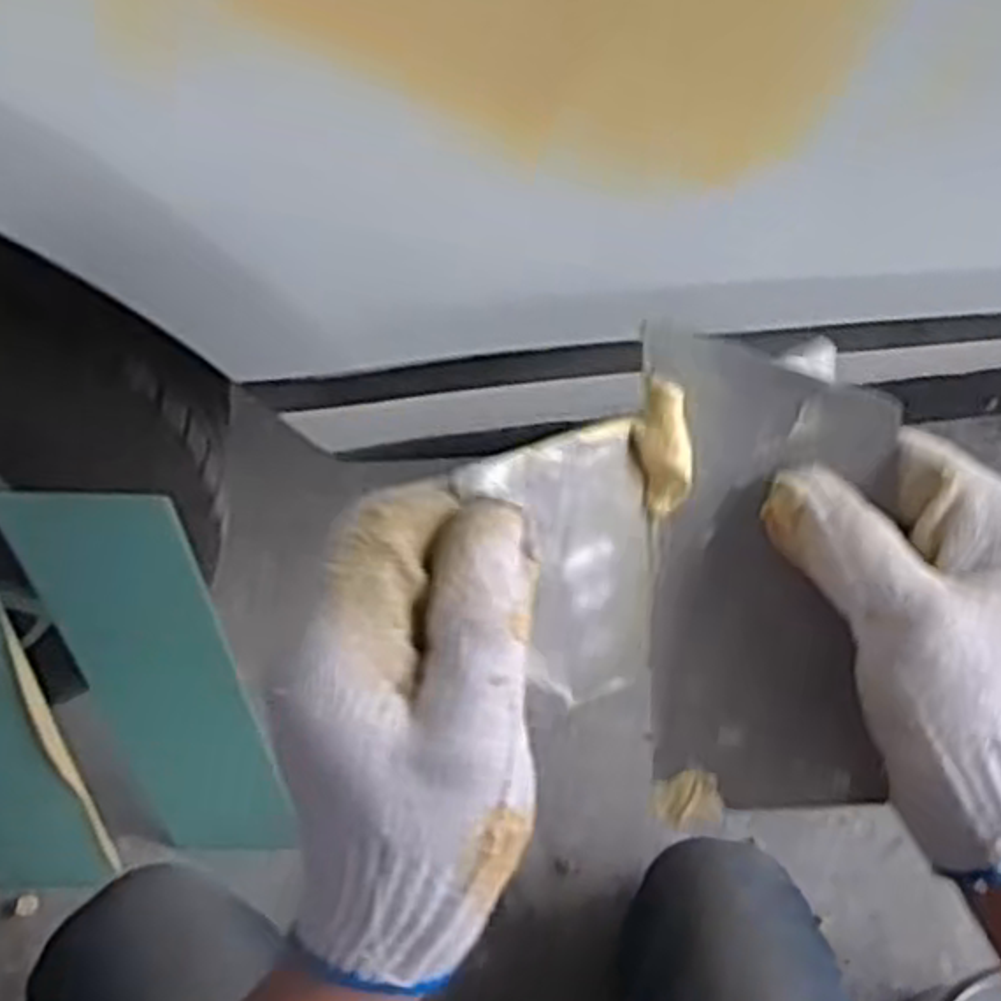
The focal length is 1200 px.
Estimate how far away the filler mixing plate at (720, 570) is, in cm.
35.6
